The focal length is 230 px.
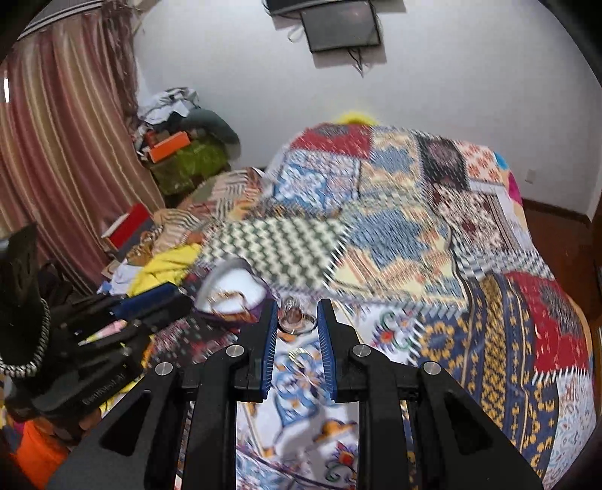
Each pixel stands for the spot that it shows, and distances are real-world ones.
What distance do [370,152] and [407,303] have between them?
51.6 centimetres

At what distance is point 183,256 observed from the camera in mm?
501

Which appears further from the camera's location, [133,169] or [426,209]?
[133,169]

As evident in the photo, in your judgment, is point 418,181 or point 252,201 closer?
point 418,181

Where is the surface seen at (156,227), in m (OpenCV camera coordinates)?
(-0.596, -0.096, 0.887)

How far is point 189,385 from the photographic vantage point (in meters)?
0.062

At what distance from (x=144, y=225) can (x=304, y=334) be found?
1121mm

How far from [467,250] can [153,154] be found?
1.618 meters

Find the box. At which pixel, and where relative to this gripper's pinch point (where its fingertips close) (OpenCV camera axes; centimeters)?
(233, 288), offset (-8.1, 1.6, 17.4)

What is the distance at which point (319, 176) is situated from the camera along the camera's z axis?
58.6 cm

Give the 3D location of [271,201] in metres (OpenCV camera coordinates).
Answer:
(-0.054, -0.114, 0.548)

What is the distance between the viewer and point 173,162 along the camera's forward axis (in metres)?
1.325

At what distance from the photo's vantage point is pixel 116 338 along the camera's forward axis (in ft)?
0.338

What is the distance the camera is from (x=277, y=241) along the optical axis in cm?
36.3

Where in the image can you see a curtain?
(57, 150)

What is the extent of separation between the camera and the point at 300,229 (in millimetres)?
353

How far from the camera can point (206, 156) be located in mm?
1481

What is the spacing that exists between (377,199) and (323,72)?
1076 millimetres

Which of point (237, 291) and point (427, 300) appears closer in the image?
point (427, 300)
